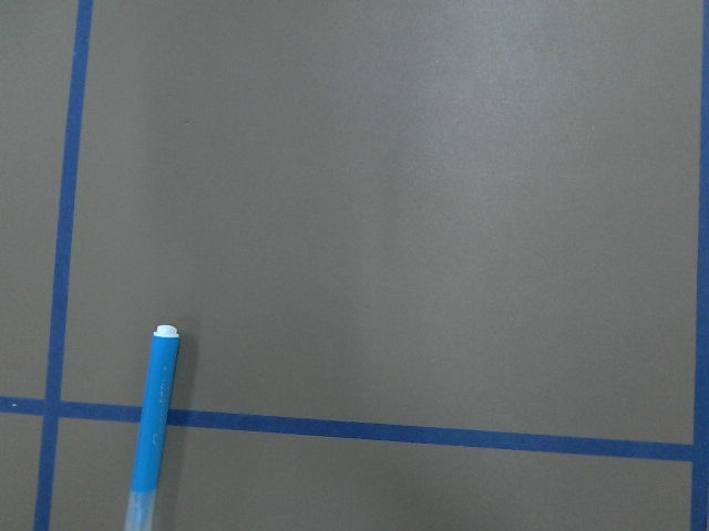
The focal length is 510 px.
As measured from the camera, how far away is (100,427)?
31.8 centimetres

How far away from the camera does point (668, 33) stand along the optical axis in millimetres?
315

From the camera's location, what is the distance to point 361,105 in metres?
0.324

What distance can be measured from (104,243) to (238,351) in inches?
4.36

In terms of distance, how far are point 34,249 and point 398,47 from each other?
267mm

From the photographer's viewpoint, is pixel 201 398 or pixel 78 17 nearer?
pixel 201 398

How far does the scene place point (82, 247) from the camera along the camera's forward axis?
327 mm

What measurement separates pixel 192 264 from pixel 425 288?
14.7 centimetres

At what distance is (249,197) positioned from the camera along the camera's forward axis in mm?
324

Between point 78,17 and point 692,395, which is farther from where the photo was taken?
point 78,17

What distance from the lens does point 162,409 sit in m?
0.307

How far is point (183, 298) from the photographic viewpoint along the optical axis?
1.053ft

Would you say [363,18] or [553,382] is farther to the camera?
[363,18]

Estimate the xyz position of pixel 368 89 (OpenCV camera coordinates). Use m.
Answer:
(0.009, -0.111, 0.324)

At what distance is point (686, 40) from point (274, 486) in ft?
1.226

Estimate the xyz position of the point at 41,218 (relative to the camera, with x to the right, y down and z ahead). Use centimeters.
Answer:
(-20.2, -2.9, 32.9)

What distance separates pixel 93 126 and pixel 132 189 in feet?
0.164

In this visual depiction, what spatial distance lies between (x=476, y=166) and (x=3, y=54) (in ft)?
1.052

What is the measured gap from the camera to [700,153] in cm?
30.9

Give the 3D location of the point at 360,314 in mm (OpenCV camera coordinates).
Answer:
(4, 31, 315)

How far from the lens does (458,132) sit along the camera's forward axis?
319 mm
